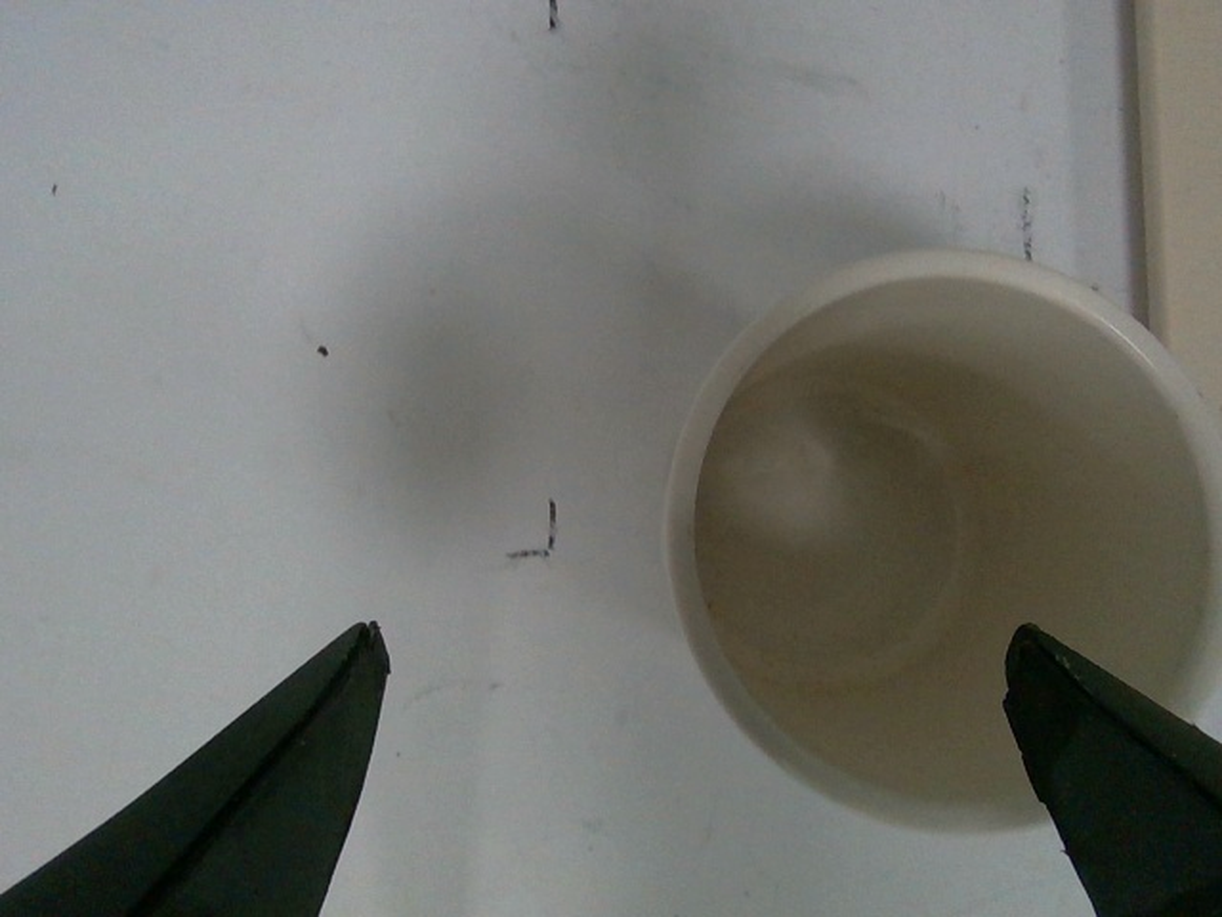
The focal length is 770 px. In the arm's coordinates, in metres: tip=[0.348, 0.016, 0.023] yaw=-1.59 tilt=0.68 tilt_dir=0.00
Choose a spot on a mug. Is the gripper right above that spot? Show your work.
Mug: pixel (946, 537)
Where the gripper would land: (666, 623)
Error right in the image ≈ 0.080 m
Error up in the image ≈ 0.020 m
Image right, in the arm's axes = (cos(yaw), sin(yaw)) = (cos(-1.59), sin(-1.59)) = (-0.019, -1.000)
Image up, in the arm's axes = (-sin(yaw), cos(yaw)) = (1.000, -0.019)
Move = error right * image right + error up * image up = 0.080 * (-0.019, -1.000) + 0.020 * (1.000, -0.019) = (0.018, -0.080) m
Target = tip + move = (0.348, 0.016) + (0.018, -0.080) = (0.366, -0.064) m
Distance to move = sqrt(0.018^2 + (-0.080)^2) = 0.082 m
Lined up (within 0.02 m)? 0.082 >= 0.02, so no
